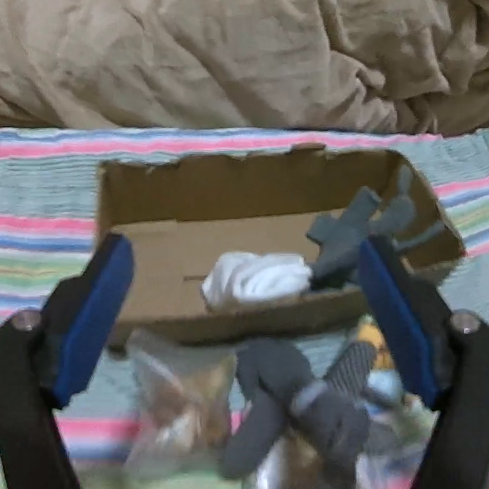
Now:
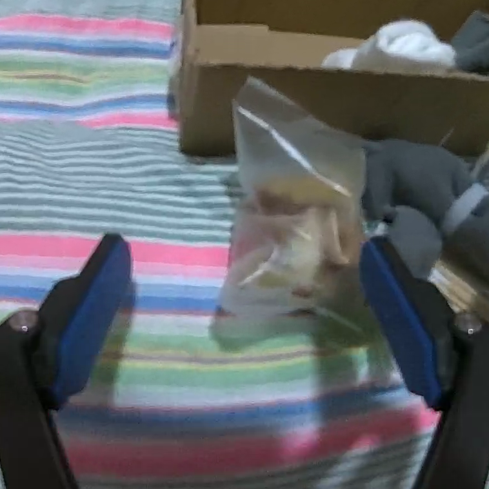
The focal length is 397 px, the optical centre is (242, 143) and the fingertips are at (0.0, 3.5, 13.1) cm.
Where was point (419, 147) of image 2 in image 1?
[279, 348]
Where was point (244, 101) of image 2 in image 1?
[134, 343]
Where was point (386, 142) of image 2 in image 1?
[253, 343]
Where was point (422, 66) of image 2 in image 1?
[270, 302]
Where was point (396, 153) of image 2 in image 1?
[259, 356]
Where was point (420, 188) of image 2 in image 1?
[274, 384]
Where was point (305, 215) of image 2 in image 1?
[184, 408]
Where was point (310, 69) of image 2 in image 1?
[177, 320]
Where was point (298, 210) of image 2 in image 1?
[180, 405]
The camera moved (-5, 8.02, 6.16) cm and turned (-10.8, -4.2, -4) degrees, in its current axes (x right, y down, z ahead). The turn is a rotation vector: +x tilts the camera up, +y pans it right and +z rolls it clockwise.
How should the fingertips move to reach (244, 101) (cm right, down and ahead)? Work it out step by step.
In image 1: (134, 343)
Lens distortion: too large to triangulate
Estimated depth: about 14.0 cm
Right of the camera = (x - centre x) * depth / focal length = (244 - 242) * 14.0 / 397 = 0.1 cm
Down from the camera = (y - centre y) * depth / focal length = (101 - 143) * 14.0 / 397 = -1.5 cm
From the fingertips = (right, down, depth) - fingertips = (0.1, -1.5, 14.0) - (0.0, 3.5, 13.1) = (0.1, -5.0, 0.9) cm
If I closed now, would that point be between the fingertips? no
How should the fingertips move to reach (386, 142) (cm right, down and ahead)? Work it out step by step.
In image 1: (253, 343)
Lens distortion: significant, but it mostly cancels in the depth
Corrected for the turn = (253, 343) rotated by (10.8, 4.2, 4) degrees = (270, 258)
Disparity in x = 270 - 386 = -116 px
Pixels from centre = 270 - 242 = 28 px
Depth = (focal length * move right - pixels from centre * move ahead) / disparity = (397 * (-5) - 28 * 6.16) / (-116) = (-1985 - 172.48) / (-116) = -2157.48 / (-116) = 18.6 cm
Right of the camera: about 7.0 cm
Down from the camera: about -0.1 cm
From the fingertips = (right, down, depth) - fingertips = (7.0, -0.1, 18.6) - (0.0, 3.5, 13.1) = (7.0, -3.6, 5.5) cm
If I closed now, would that point be between the fingertips? no
